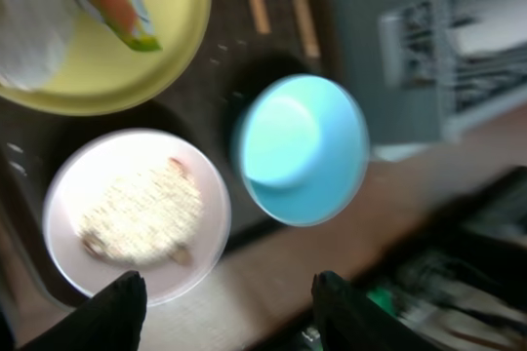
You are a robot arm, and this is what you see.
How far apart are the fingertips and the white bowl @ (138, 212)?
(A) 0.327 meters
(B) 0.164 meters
B

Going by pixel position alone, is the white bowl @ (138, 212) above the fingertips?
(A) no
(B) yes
B

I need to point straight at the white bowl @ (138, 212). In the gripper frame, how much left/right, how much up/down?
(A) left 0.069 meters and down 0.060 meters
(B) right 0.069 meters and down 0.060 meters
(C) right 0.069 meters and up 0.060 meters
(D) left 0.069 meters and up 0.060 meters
A

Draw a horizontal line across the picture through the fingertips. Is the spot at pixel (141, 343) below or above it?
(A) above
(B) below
B

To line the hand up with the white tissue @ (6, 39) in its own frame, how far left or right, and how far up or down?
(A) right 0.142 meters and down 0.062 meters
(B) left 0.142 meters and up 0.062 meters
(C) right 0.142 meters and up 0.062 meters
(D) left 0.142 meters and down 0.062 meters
B

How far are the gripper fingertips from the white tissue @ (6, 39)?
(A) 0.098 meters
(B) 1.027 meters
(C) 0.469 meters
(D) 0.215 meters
D

